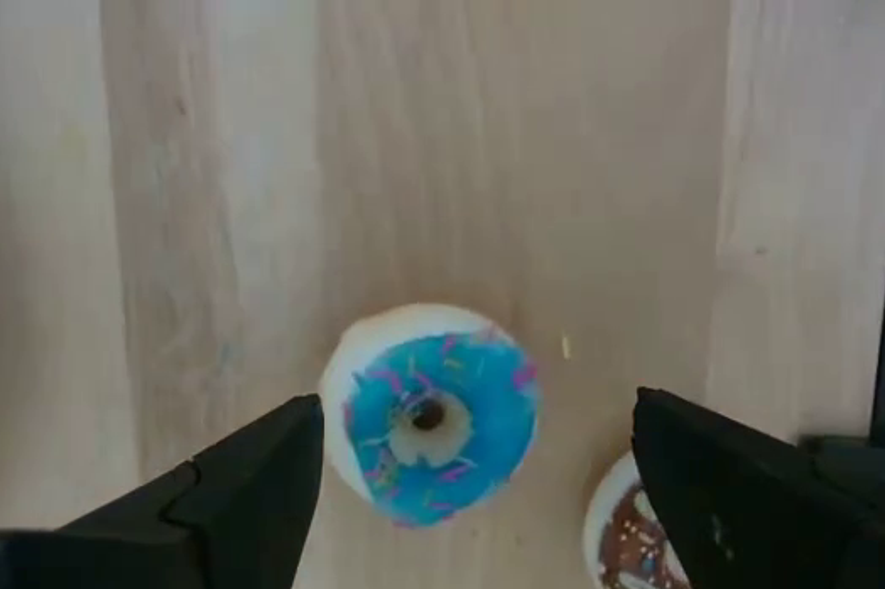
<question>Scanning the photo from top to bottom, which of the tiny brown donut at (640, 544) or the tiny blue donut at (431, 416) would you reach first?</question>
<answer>the tiny blue donut</answer>
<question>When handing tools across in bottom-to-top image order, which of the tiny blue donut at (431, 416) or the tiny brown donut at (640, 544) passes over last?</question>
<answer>the tiny blue donut</answer>
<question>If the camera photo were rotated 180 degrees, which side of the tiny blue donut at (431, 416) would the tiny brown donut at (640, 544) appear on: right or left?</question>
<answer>left</answer>
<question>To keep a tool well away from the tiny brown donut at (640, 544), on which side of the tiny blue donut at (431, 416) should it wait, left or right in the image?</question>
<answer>left</answer>
